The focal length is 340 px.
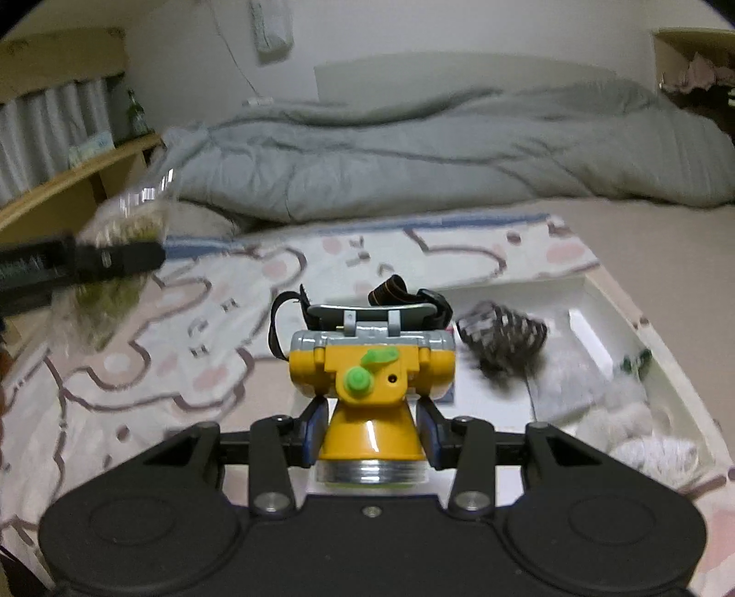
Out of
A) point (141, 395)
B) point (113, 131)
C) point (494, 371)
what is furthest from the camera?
point (113, 131)

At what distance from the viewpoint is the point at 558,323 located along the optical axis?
0.324 m

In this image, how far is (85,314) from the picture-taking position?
120mm

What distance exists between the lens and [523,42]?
0.844 meters

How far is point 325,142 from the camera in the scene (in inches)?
31.38

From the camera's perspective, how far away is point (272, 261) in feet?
1.826

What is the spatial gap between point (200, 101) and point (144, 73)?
364 mm

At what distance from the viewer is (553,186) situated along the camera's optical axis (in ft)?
2.199

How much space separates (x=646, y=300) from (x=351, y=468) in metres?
0.484

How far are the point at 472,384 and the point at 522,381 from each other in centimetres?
4.9

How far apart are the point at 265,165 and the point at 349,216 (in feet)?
0.814

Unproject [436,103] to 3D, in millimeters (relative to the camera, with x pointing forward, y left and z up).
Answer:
(894, -189, 665)

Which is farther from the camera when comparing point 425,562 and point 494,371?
point 494,371

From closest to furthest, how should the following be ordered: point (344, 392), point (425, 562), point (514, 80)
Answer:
1. point (425, 562)
2. point (344, 392)
3. point (514, 80)

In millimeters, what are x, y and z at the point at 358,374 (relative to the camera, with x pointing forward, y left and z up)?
(114, 6, -19)

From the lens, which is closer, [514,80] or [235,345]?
[235,345]

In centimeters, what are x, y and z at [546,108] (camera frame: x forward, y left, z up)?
(78.2, -50.9, 62.7)

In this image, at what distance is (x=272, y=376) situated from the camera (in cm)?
36.2

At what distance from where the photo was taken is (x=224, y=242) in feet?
2.220

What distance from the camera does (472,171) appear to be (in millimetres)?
679

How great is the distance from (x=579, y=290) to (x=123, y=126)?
171.0 cm

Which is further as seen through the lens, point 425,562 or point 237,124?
point 237,124

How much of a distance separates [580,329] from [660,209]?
0.621m
